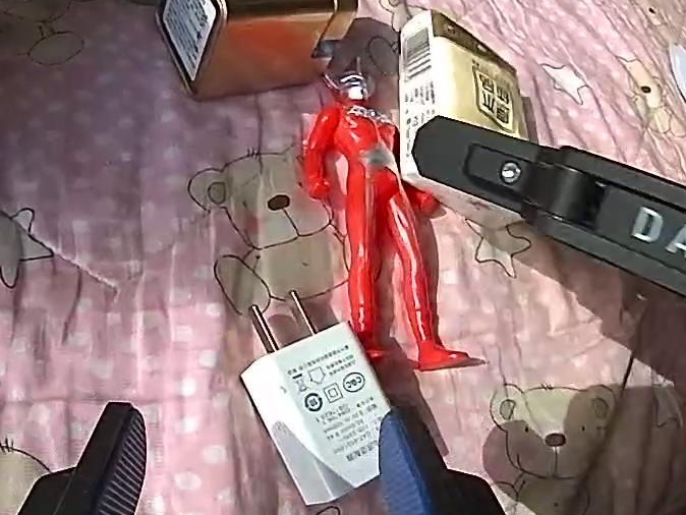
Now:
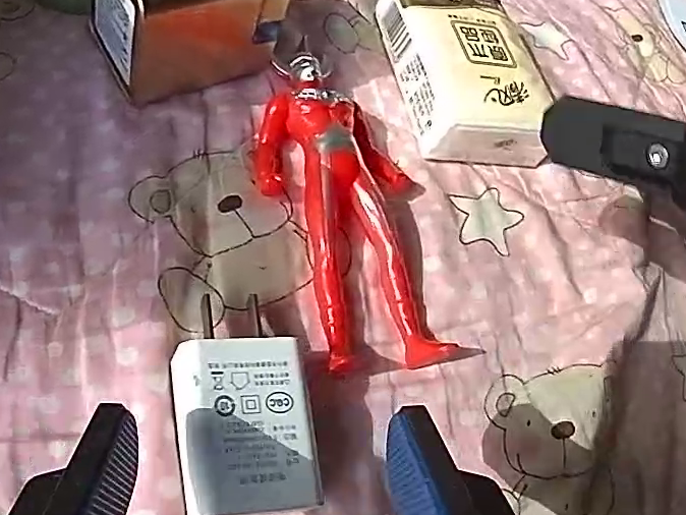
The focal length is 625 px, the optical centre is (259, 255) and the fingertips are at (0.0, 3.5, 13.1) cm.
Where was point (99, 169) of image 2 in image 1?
[161, 156]
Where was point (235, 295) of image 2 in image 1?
[279, 287]
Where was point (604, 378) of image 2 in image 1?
[590, 399]
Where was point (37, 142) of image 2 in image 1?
[102, 123]
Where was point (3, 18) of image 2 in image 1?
out of view
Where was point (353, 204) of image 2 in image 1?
[387, 217]
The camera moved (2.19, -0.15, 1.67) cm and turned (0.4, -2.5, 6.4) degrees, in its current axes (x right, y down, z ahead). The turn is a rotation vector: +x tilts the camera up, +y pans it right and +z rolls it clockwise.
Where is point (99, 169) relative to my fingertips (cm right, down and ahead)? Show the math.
Match in image 1: (161, 156)
Lens distortion: small
Corrected for the turn = (161, 156) rotated by (-0.4, 2.5, -6.4) degrees = (179, 171)
Parallax in x = 179 - 99 = 80 px
Pixels from centre = 179 - 259 = -80 px
Depth = (focal length * move right - pixels from centre * move ahead) / parallax = (625 * 2.19 - (-80) * 1.67) / 80 = (1368.75 - (-133.6)) / 80 = 1502.35 / 80 = 18.8 cm
Right of the camera ~ -5.0 cm
Down from the camera ~ -2.7 cm
Offset = (right, down, depth) - fingertips = (-5.0, -2.7, 18.8) - (0.0, 3.5, 13.1) = (-5.0, -6.2, 5.7) cm
Would closing now pinch that exact spot? no
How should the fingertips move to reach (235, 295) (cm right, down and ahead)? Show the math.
Match in image 1: (279, 287)
Lens distortion: small
Corrected for the turn = (279, 287) rotated by (-0.4, 2.5, -6.4) degrees = (310, 287)
Parallax in x = 310 - 235 = 75 px
Pixels from centre = 310 - 259 = 51 px
Depth = (focal length * move right - pixels from centre * move ahead) / parallax = (625 * 2.19 - 51 * 1.67) / 75 = (1368.75 - 85.17) / 75 = 1283.58 / 75 = 17.1 cm
Right of the camera = (x - centre x) * depth / focal length = (235 - 259) * 17.1 / 625 = -0.7 cm
Down from the camera = (y - centre y) * depth / focal length = (295 - 255) * 17.1 / 625 = 1.1 cm
Offset = (right, down, depth) - fingertips = (-0.7, 1.1, 17.1) - (0.0, 3.5, 13.1) = (-0.7, -2.4, 4.0) cm
Would closing now pinch that exact spot? no
